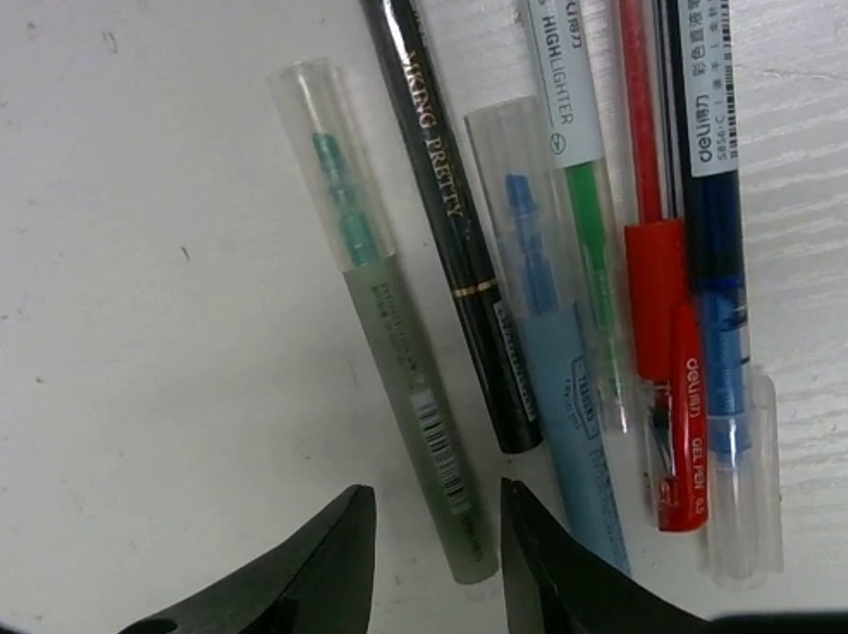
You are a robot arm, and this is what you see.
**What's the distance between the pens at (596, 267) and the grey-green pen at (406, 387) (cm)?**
4.7

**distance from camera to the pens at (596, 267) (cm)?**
12.7

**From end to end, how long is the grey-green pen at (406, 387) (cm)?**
11.9

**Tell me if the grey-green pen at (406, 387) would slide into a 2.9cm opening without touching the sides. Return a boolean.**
True

